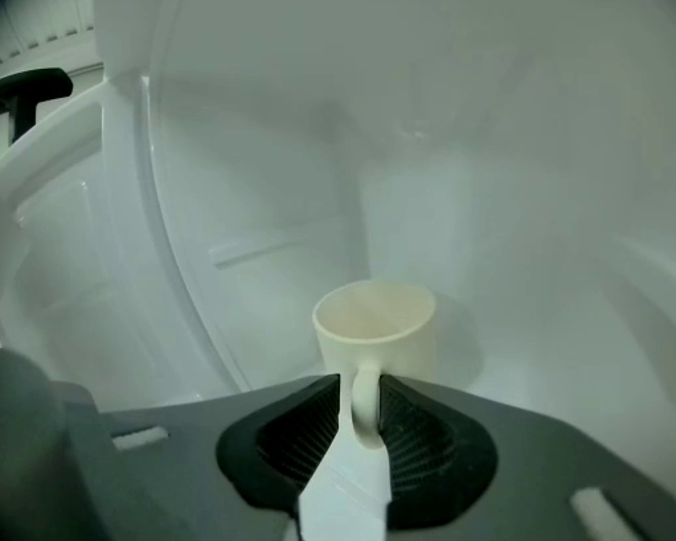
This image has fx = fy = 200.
- In terms of distance from the camera, does the surface at 412,176 exceed the surface at 299,166? True or false?
- false
- The surface at 498,261 and the surface at 464,245: which of them is farther from the lens?
- the surface at 464,245
- Estimate how far from the lens the surface at 417,176 is. Measure in m.
- 0.32 m
